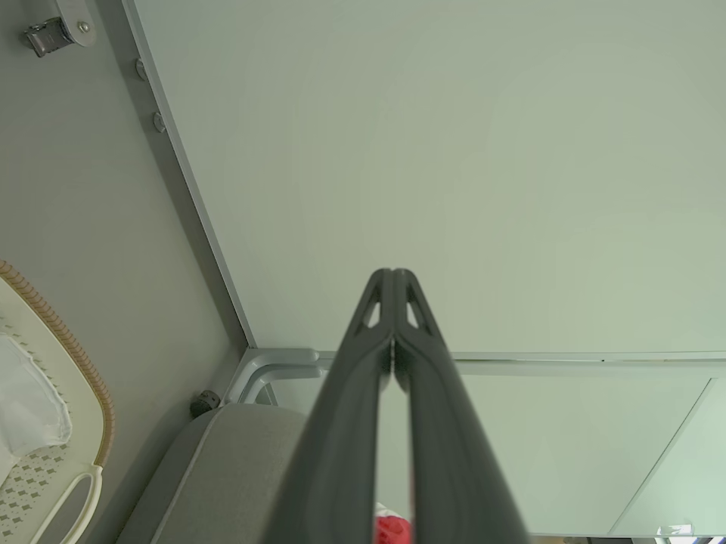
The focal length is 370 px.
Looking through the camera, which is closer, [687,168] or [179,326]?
[687,168]

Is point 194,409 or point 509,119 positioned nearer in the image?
point 509,119

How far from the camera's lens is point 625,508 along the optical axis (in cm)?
114.0

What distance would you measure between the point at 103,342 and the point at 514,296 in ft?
2.478

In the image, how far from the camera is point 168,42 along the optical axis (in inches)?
22.40

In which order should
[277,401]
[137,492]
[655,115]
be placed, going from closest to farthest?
[655,115]
[137,492]
[277,401]

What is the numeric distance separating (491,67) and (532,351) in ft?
2.044

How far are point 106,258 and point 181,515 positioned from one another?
0.428 metres

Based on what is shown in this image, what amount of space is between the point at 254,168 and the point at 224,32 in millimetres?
214

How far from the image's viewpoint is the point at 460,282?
76.2cm

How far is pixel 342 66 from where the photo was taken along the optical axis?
558 mm

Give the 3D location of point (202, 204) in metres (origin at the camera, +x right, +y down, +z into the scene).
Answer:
(-0.313, -0.133, 0.730)

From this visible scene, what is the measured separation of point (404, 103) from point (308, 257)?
0.357 metres

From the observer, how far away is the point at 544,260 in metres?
0.705

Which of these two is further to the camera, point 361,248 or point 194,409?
point 194,409

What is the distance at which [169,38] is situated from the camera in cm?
56.5

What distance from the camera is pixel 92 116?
1.870 ft

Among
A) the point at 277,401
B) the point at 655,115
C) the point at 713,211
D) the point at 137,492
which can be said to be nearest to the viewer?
the point at 655,115

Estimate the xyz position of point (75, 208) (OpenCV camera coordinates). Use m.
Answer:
(-0.423, -0.094, 0.546)

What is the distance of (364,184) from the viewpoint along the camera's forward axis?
665 mm

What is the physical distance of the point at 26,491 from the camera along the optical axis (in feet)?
1.319

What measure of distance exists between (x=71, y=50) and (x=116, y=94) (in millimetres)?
91

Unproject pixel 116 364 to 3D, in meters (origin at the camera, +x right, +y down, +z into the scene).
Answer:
(-0.406, 0.153, 0.620)
